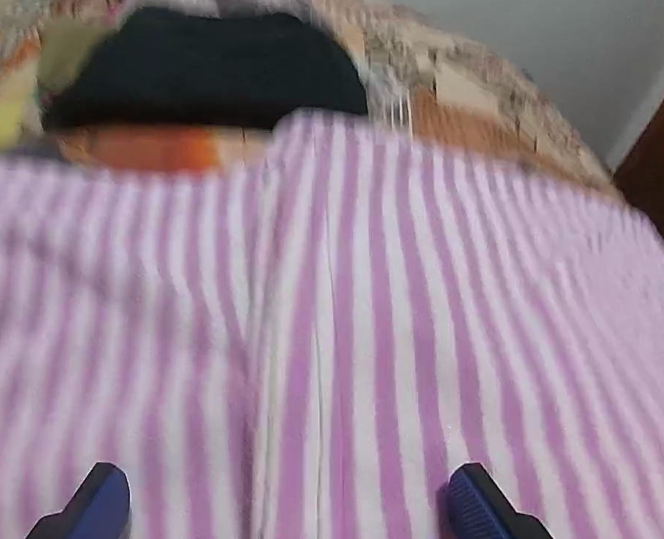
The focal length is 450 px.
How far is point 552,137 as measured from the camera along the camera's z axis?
1.676ft

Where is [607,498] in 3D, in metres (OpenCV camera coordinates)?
(0.100, 0.074, 0.122)

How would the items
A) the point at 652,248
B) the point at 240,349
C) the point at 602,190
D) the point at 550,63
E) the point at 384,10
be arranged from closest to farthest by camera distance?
1. the point at 240,349
2. the point at 652,248
3. the point at 602,190
4. the point at 384,10
5. the point at 550,63

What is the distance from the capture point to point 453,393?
14.5 centimetres

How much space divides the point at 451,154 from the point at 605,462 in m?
0.195

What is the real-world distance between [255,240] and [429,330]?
0.261ft

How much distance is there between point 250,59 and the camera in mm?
346

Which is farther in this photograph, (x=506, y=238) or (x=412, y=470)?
(x=506, y=238)

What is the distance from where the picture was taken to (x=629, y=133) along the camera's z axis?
200.2 centimetres

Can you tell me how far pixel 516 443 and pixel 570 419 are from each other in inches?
1.10

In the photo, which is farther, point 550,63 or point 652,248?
point 550,63

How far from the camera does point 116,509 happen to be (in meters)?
0.094

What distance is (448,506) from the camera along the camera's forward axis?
4.51 inches

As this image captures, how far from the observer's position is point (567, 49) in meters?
1.640

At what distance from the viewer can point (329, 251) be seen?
17.8cm

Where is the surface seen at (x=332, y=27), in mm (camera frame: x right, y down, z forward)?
(9, -358, 597)

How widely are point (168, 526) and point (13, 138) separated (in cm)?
32.6
